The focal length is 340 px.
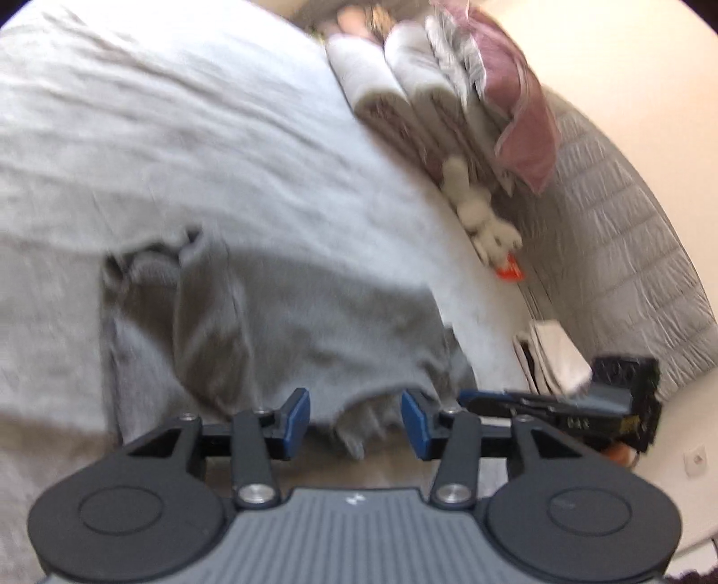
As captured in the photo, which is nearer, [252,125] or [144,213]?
[144,213]

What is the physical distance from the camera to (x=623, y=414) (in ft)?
0.714

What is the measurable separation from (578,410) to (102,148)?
443 millimetres

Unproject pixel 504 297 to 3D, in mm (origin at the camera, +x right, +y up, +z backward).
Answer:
(385, 48, -802)

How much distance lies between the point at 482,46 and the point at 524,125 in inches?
10.56

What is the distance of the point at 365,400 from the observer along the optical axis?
25.7 cm

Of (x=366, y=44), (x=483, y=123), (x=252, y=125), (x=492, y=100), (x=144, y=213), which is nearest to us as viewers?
(x=144, y=213)

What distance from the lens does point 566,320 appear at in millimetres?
907

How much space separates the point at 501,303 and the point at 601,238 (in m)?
0.532

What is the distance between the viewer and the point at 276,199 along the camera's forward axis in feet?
1.082

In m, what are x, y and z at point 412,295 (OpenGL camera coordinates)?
(0.064, 0.022, -0.366)

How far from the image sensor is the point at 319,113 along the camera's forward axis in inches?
22.31

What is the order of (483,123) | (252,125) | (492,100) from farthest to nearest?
(483,123), (492,100), (252,125)

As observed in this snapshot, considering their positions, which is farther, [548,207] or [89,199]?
[548,207]

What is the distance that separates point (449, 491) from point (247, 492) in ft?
0.137

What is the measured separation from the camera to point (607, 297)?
0.836m

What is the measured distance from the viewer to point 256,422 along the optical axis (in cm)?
9.4

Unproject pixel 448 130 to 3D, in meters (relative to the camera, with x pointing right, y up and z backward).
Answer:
(0.257, 0.507, -0.796)

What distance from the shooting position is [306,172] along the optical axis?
406 mm

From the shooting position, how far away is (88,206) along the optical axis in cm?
16.7

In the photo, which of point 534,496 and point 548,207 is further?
point 548,207

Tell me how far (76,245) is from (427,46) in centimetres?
118.1

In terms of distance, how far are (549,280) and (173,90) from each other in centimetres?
109.5
